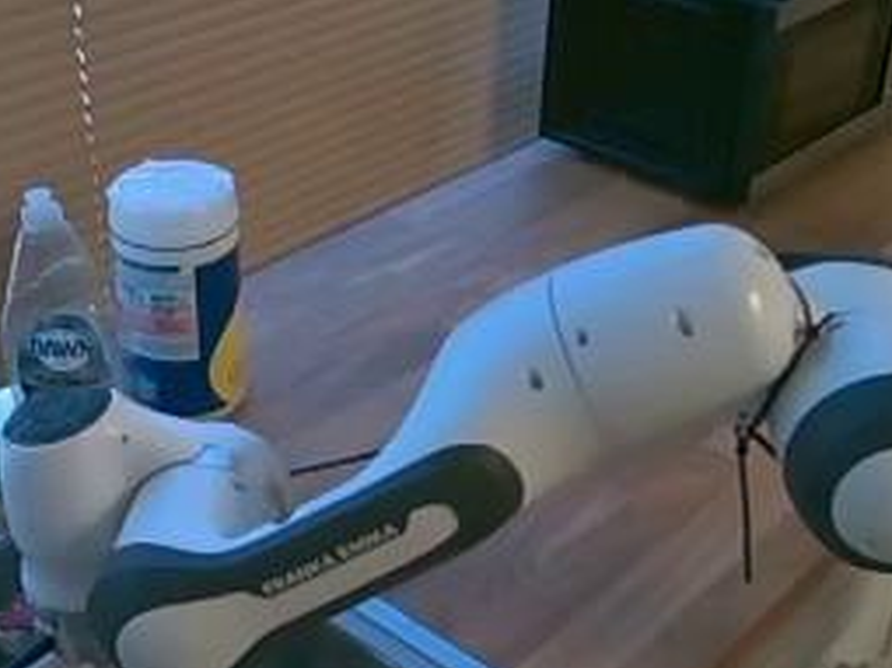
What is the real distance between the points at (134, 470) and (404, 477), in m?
0.19
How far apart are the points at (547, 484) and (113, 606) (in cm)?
24.7
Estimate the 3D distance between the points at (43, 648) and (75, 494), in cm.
13.1
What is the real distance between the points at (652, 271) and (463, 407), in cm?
12.0
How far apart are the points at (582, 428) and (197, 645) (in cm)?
23.9
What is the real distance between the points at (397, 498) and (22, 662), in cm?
30.6
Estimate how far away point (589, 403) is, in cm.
74.4
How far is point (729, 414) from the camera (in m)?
0.76
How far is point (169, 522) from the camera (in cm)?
80.4
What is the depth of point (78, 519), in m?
0.85
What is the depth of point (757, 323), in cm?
70.9
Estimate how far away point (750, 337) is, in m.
0.71
